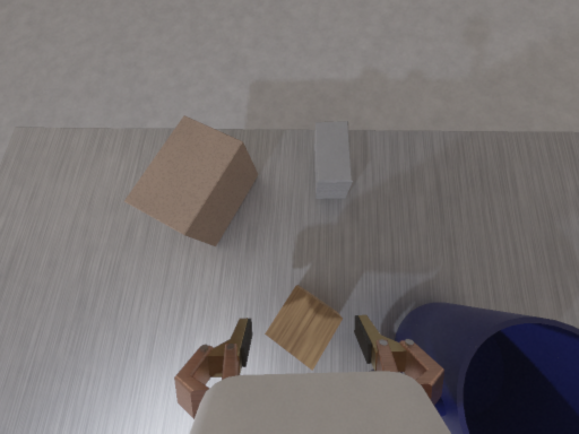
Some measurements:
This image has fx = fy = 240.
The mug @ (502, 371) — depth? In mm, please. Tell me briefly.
The mug @ (502, 371) has a depth from the camera of 201 mm.
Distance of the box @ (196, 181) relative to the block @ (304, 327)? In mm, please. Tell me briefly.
From the block @ (304, 327) to the box @ (196, 181) it is 143 mm.
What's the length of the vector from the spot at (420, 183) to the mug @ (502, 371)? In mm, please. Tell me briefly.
The spot at (420, 183) and the mug @ (502, 371) are 174 mm apart.
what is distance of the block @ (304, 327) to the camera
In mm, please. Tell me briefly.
The block @ (304, 327) is at a depth of 185 mm.
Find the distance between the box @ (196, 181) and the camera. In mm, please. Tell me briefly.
In camera coordinates, the box @ (196, 181) has a depth of 197 mm.
